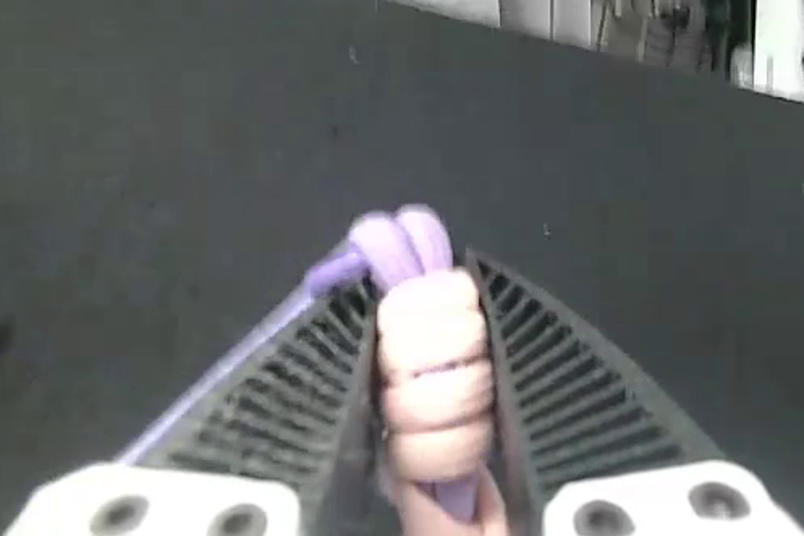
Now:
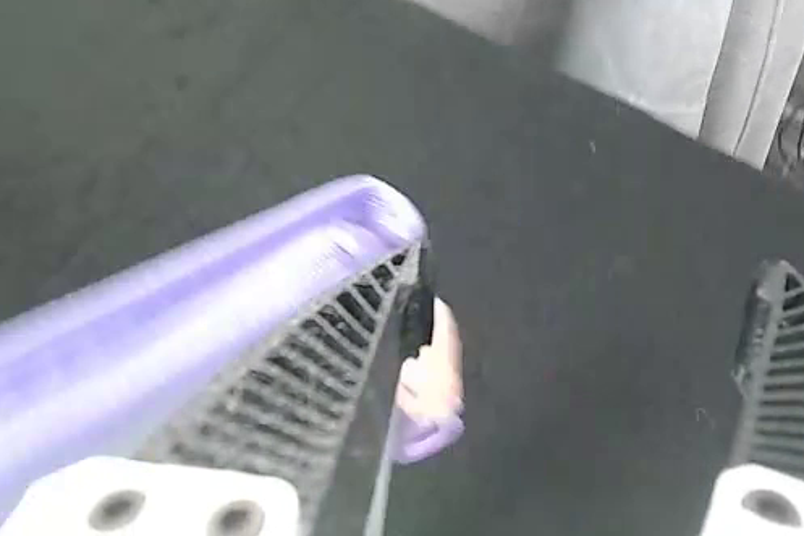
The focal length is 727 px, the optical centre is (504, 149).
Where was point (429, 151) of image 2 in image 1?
[165, 106]
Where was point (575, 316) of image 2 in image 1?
hidden
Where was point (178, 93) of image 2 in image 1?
out of view
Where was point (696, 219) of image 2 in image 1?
[489, 103]
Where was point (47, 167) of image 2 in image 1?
out of view
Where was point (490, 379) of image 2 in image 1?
hidden
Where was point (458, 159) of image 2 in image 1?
[203, 106]
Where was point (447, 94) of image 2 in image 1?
[174, 35]
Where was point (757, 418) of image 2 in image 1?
on the gripper
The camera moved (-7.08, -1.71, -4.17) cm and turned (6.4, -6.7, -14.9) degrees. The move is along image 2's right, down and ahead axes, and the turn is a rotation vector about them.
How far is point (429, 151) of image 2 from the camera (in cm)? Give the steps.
Match in image 1: (165, 106)
Lens distortion: small
Without the rotation = (165, 106) rotated by (-6.4, 6.7, 14.9) degrees = (275, 116)
Parallax in x = 275 - 429 = -154 px
Pixels from centre = 275 - 504 = -229 px
Depth = (focal length * move right - pixels from centre * move ahead) / parallax = (727 * (-7.08) - (-229) * (-4.17)) / (-154) = (-5147.16 - 954.93) / (-154) = -6102.09 / (-154) = 39.6 cm
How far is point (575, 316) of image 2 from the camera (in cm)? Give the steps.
Match in image 1: hidden, so can't triangulate
Depth by eye: about 37.1 cm
